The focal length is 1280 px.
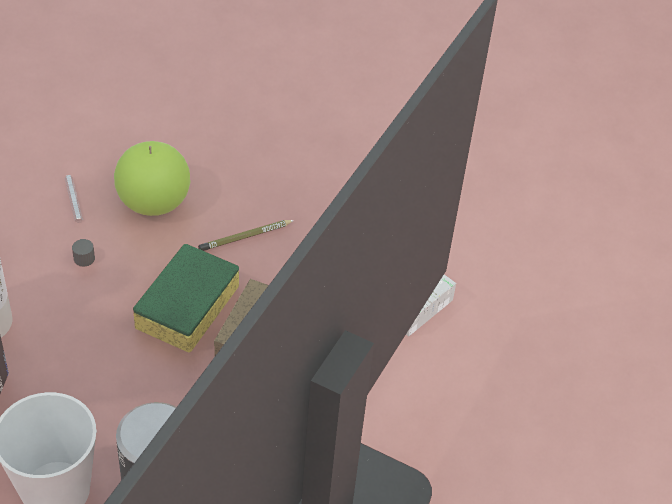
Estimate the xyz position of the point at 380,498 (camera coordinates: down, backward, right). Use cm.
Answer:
(23.0, -119.6, 4.2)

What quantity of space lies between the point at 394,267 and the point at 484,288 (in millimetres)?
351

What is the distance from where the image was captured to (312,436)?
1.00 meters

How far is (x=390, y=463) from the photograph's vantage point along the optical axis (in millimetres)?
1222

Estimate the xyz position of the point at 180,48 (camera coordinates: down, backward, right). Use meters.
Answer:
(-0.257, -1.621, -0.197)

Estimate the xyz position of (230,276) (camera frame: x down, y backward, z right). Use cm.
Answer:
(2.5, -133.3, -11.0)

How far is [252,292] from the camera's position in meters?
1.27

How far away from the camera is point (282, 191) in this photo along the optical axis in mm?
1465

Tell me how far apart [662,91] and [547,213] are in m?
0.28

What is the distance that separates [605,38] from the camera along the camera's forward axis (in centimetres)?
168.5

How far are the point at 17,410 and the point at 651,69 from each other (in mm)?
934

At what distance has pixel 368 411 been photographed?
1272mm

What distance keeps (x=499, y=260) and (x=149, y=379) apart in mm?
408

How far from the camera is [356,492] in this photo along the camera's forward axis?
1198mm

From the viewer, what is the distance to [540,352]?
4.374 feet

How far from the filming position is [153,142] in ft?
4.60
